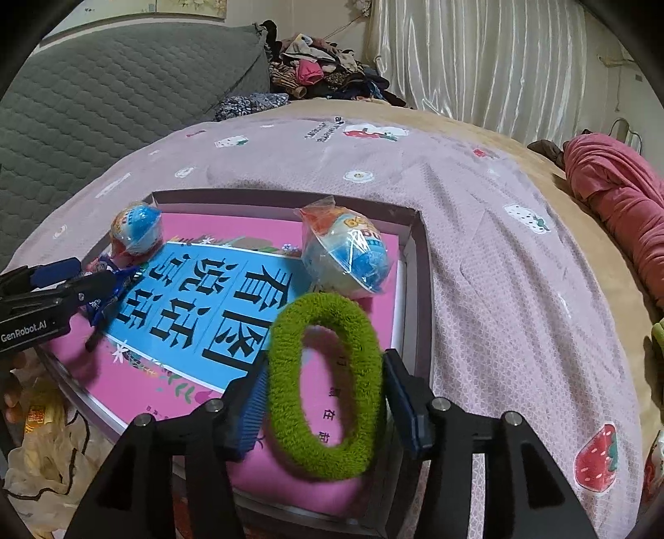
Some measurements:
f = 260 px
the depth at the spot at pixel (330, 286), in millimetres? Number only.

146

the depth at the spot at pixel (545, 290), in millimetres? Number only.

170

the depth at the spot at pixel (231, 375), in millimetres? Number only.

133

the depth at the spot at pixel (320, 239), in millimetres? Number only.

143

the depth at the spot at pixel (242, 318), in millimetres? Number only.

160

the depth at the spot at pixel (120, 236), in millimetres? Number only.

172

